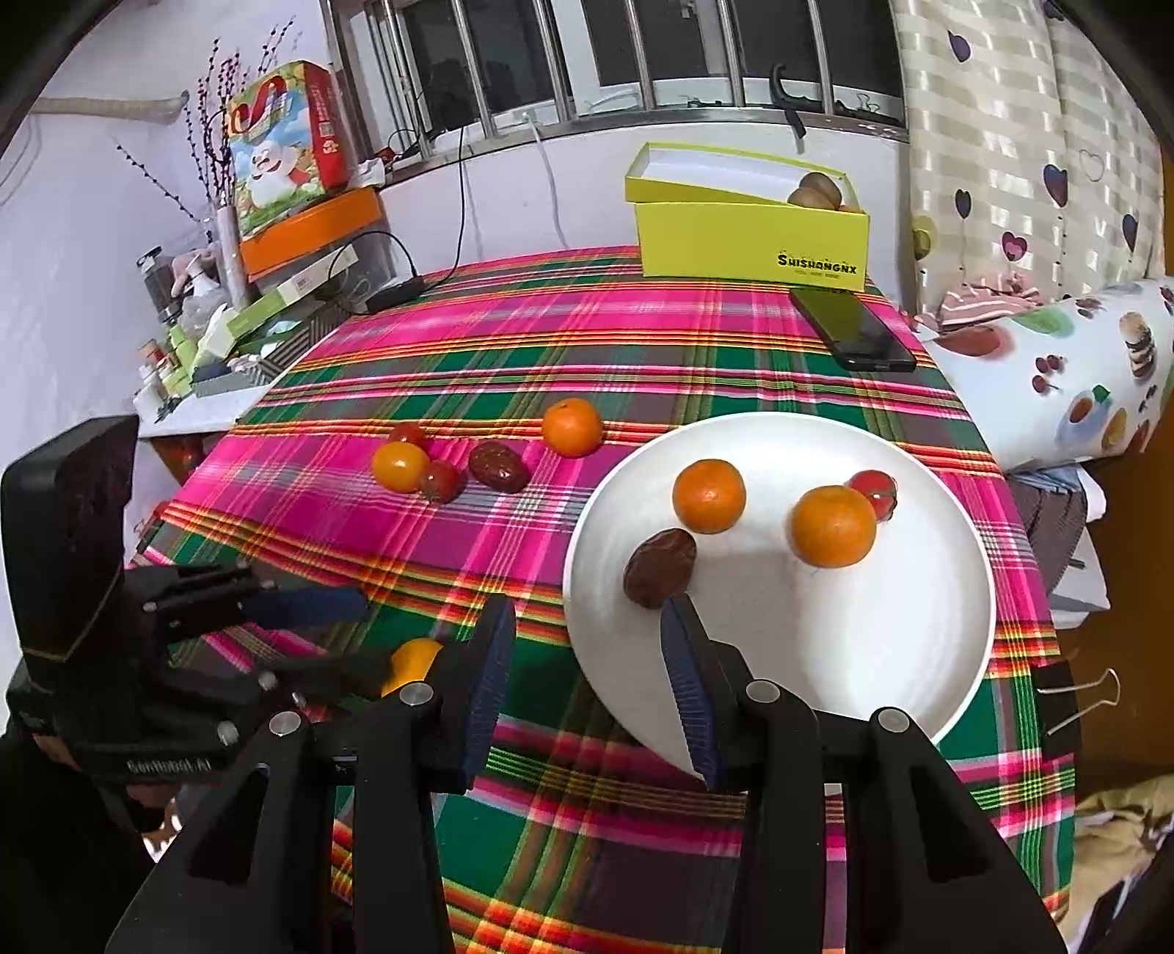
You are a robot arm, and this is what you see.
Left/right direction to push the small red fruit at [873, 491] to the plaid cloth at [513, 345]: left.
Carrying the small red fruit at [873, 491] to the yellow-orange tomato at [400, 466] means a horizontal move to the left in the frame.
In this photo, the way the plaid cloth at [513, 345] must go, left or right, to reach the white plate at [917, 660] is right.
